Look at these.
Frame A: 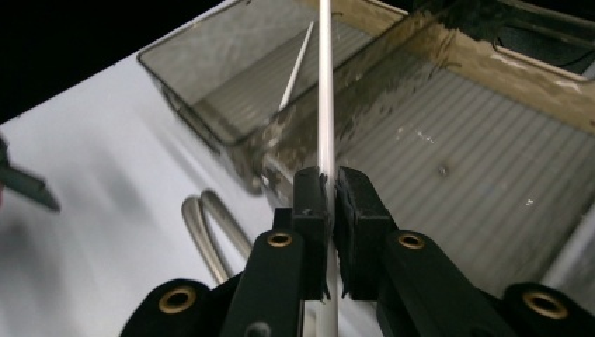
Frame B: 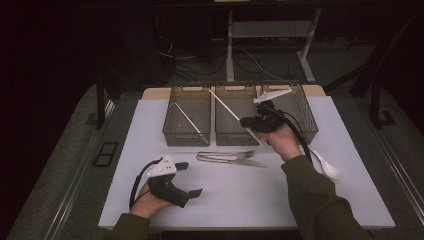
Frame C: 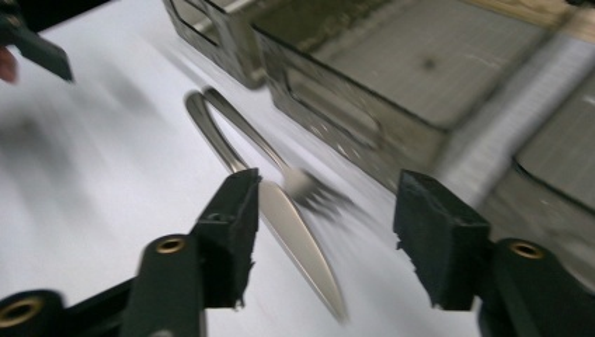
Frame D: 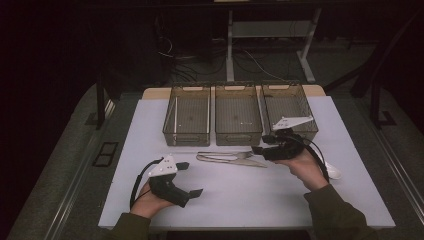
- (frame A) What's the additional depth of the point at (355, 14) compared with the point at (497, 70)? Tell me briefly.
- Something like 9.3 cm.
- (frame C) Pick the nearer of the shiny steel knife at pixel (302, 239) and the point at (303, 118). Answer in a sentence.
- The closer one is the shiny steel knife at pixel (302, 239).
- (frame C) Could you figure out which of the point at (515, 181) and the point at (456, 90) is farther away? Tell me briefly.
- My answer is the point at (456, 90).
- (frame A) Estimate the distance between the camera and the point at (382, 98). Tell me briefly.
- Maybe 27.4 cm.
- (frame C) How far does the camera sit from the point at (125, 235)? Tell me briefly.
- Around 21.7 cm.
